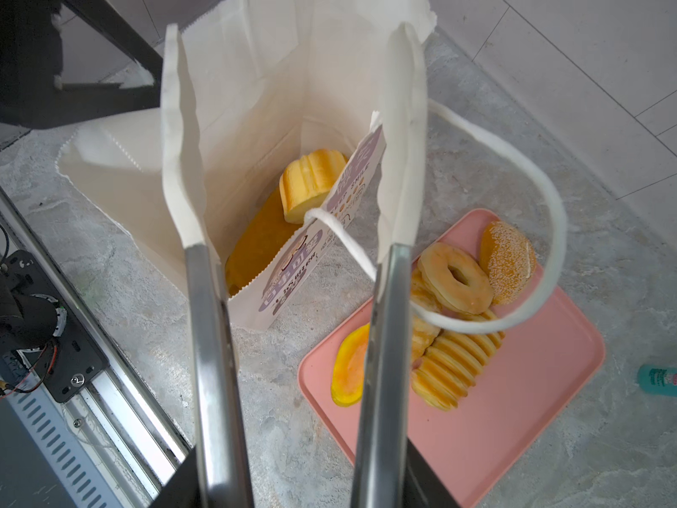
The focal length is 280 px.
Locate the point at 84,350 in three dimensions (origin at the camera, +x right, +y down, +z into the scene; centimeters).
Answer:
(-33.4, 11.8, 32.7)

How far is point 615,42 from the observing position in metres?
0.451

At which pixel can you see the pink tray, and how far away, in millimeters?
(526, 396), 423 millimeters

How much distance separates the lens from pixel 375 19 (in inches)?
8.44

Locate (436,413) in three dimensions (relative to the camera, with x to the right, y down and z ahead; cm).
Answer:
(13.1, 20.4, 39.6)

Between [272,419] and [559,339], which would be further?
[559,339]

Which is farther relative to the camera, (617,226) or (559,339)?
(617,226)

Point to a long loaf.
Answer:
(262, 237)

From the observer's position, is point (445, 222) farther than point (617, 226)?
No

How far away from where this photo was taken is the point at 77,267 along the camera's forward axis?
360mm

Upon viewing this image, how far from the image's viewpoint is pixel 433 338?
40.3cm

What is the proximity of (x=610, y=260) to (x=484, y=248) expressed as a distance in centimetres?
22.1

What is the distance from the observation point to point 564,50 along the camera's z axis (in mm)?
489

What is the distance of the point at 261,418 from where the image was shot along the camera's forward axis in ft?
1.169

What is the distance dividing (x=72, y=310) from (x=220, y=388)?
1.447 feet

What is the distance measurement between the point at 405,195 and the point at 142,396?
1.375ft

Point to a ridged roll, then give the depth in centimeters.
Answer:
[312,184], 30.3 centimeters

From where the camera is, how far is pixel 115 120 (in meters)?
0.157

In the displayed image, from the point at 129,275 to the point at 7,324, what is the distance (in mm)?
138

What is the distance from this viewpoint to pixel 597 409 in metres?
0.441
